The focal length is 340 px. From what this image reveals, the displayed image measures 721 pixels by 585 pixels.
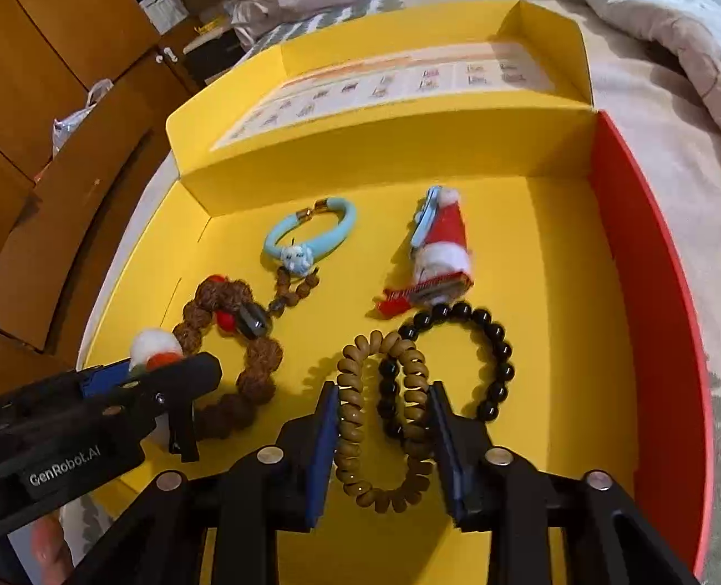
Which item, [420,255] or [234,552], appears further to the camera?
[420,255]

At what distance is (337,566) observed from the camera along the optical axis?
115 mm

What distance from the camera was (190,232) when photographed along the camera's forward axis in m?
0.279

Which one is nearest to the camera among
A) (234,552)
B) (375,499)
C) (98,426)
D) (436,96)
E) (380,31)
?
(234,552)

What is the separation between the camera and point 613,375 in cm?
11.9

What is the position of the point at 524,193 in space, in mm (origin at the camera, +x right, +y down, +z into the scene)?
(100, -62, 188)

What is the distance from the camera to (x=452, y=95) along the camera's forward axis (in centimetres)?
18.9

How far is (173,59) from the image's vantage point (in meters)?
1.076

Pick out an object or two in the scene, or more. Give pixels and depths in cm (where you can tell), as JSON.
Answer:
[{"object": "black bead bracelet", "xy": [475, 355]}, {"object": "tan coil bracelet", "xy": [381, 422]}, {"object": "santa hat clip", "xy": [442, 250], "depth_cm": 15.1}]

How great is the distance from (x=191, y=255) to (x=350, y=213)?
0.531 feet

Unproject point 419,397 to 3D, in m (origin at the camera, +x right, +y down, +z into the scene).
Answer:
(0.020, 0.036, 0.114)

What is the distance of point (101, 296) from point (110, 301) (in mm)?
185

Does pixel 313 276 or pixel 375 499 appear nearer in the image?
pixel 375 499

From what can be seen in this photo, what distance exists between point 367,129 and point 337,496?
205mm

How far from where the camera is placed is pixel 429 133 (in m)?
0.192

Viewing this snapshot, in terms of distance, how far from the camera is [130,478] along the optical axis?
0.173 metres

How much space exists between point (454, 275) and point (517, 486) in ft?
0.325

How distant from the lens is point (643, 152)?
0.172m
